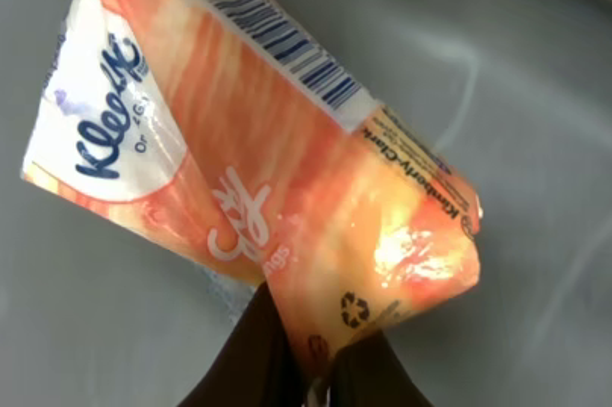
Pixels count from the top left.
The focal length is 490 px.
Query: Before I pick it up, is the orange Kleenex pack wider than 0.03 metres?
Result: yep
Query: Measure longest side of the orange Kleenex pack.
Result: 0.073 metres
Query: the depth at the orange Kleenex pack?
Result: 0.074 metres
